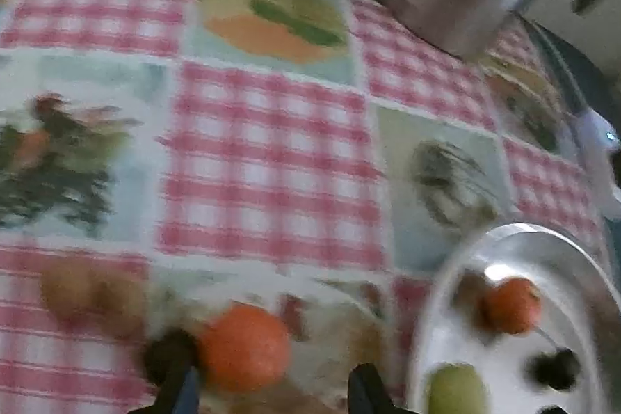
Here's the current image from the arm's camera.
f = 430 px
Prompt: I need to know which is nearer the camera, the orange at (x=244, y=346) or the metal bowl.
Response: the orange

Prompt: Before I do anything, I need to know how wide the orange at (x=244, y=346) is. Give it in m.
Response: approx. 0.037 m

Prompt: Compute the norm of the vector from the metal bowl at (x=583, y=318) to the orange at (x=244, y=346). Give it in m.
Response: approx. 0.259 m

